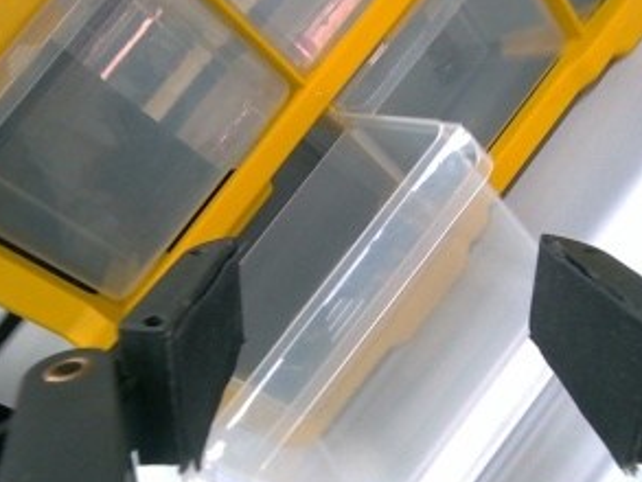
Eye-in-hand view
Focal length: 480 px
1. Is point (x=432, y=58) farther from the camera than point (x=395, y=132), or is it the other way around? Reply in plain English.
The farther one is point (x=432, y=58).
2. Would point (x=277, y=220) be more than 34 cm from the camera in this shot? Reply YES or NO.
NO.
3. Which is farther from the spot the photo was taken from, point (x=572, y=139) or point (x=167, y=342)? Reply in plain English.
Farther: point (x=572, y=139)
